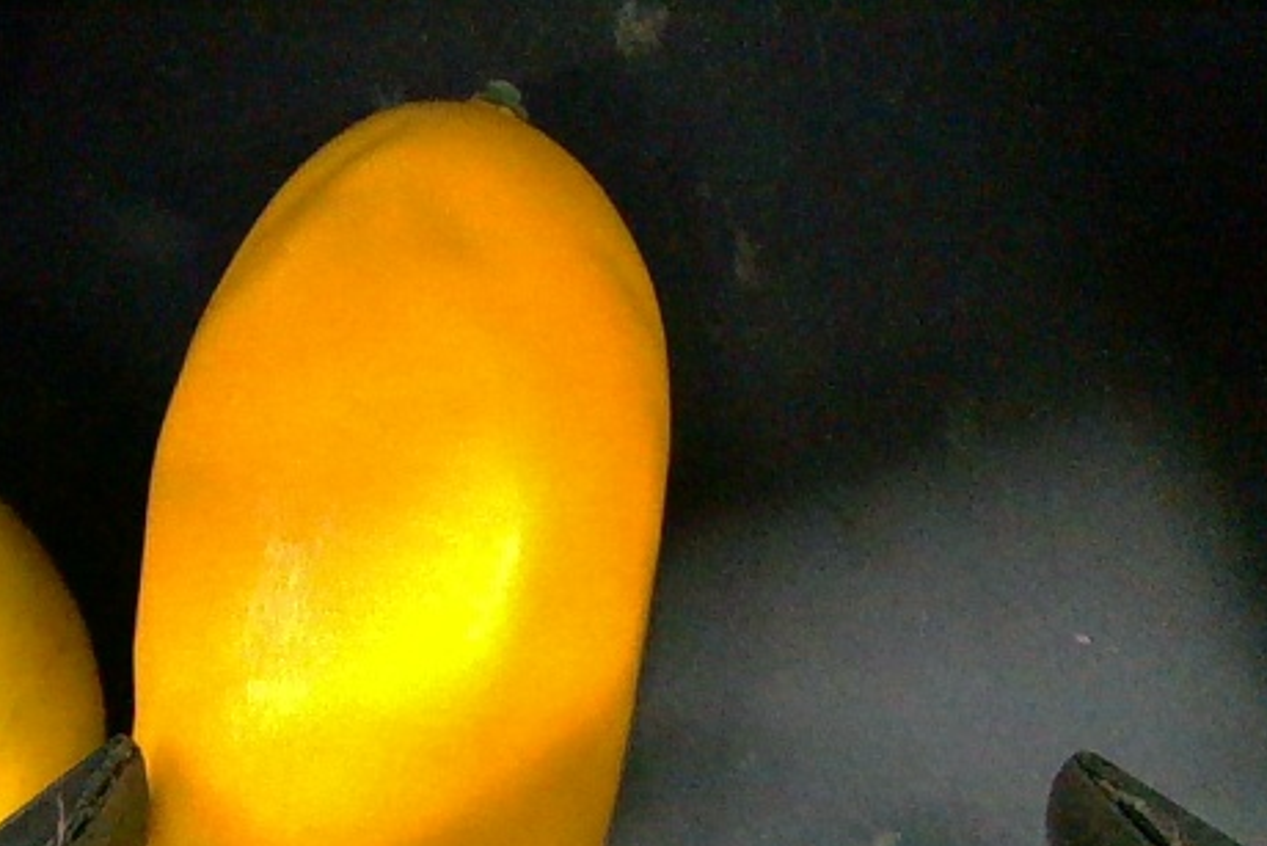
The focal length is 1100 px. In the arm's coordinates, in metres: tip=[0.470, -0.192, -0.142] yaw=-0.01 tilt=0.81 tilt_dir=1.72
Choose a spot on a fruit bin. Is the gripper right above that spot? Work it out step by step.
Fruit bin: at (932, 139)
Going straight down, the gripper lands at: (594, 787)
Error right in the image ≈ 0.042 m
Error up in the image ≈ 0.084 m
Image right, in the arm's axes = (cos(yaw), sin(yaw)) = (cos(-0.01), sin(-0.01)) = (1.000, -0.010)
Image up, in the arm's axes = (-sin(yaw), cos(yaw)) = (0.010, 1.000)
Move = error right · image right + error up · image up = 0.042 · (1.000, -0.010) + 0.084 · (0.010, 1.000) = (0.043, 0.084) m
Goal = tip + move = (0.470, -0.192) + (0.043, 0.084) = (0.513, -0.108) m
Distance to move = √(0.043² + 0.084²) = 0.094 m
Lined up (within 0.02 m)? 0.094 ≥ 0.02, so no
